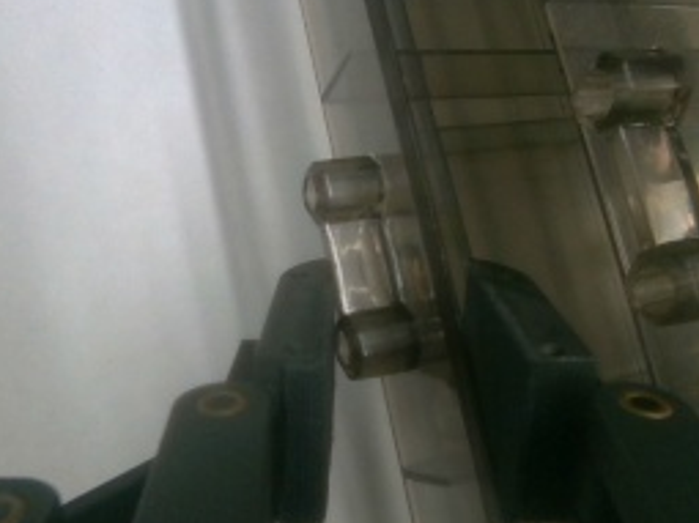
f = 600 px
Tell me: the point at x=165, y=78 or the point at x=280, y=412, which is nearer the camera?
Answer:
the point at x=280, y=412
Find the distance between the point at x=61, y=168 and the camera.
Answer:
135 mm
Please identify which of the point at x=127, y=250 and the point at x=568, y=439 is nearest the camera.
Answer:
the point at x=568, y=439
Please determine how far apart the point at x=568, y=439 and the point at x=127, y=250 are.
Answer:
103 mm
